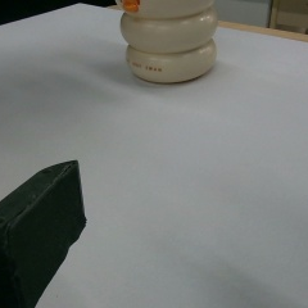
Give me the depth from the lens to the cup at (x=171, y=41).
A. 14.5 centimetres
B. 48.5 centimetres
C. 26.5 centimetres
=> C.
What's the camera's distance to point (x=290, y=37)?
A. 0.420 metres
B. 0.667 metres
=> A.
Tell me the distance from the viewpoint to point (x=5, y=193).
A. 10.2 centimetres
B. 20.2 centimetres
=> B.
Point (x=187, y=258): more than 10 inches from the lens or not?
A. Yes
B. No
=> B.
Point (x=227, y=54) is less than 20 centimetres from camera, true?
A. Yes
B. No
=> B.
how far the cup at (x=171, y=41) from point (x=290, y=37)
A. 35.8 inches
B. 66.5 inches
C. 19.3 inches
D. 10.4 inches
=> D.
